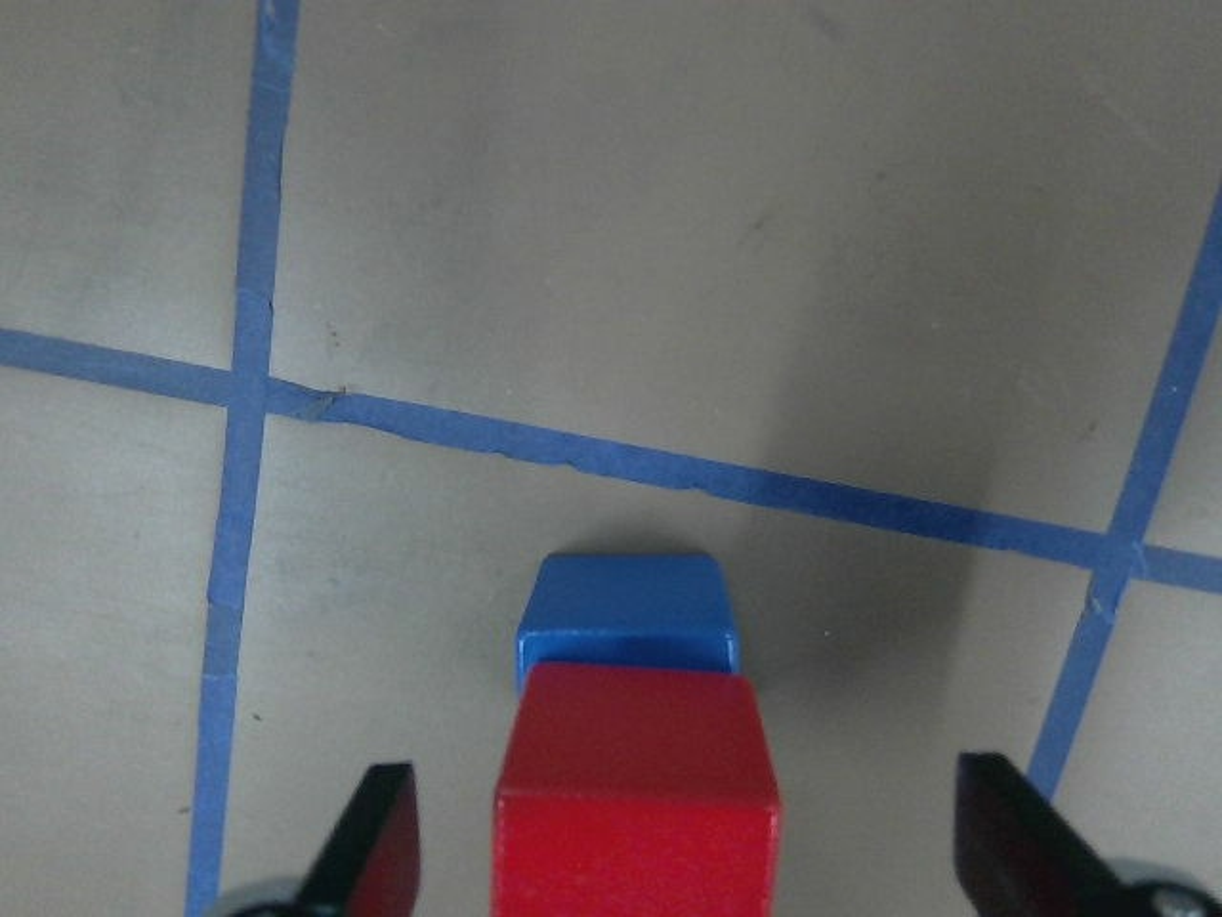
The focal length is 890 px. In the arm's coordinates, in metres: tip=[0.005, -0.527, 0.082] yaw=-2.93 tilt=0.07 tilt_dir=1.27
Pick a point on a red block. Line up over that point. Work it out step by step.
Red block: pixel (638, 801)
Spot straight below the gripper: (680, 778)
Gap right in the image ≈ -0.007 m
Gap up in the image ≈ 0.001 m
Image right, in the arm's axes = (cos(yaw), sin(yaw)) = (cos(-2.93), sin(-2.93)) = (-0.978, -0.210)
Image up, in the arm's axes = (-sin(yaw), cos(yaw)) = (0.210, -0.978)
Move = gap right × image right + gap up × image up = -0.007 × (-0.978, -0.210) + 0.001 × (0.210, -0.978) = (0.007, 0.000) m
Target = tip + move = (0.005, -0.527) + (0.007, 0.000) = (0.012, -0.527) m
Length of the move = √(0.007² + 0.000²) = 0.007 m
Lined up before moving (within 0.02 m)? 0.007 < 0.02, so yes
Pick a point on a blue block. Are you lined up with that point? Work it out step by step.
Blue block: pixel (613, 610)
Spot straight below the gripper: (680, 778)
Gap right in the image ≈ -0.013 m
Gap up in the image ≈ 0.015 m
Image right, in the arm's axes = (cos(yaw), sin(yaw)) = (cos(-2.93), sin(-2.93)) = (-0.978, -0.210)
Image up, in the arm's axes = (-sin(yaw), cos(yaw)) = (0.210, -0.978)
Move = gap right × image right + gap up × image up = -0.013 × (-0.978, -0.210) + 0.015 × (0.210, -0.978) = (0.016, -0.012) m
Target = tip + move = (0.005, -0.527) + (0.016, -0.012) = (0.021, -0.539) m
Length of the move = √(0.016² + (-0.012)²) = 0.02000 m
Lined up (within 0.02 m)? 0.02000 ≥ 0.02, so no
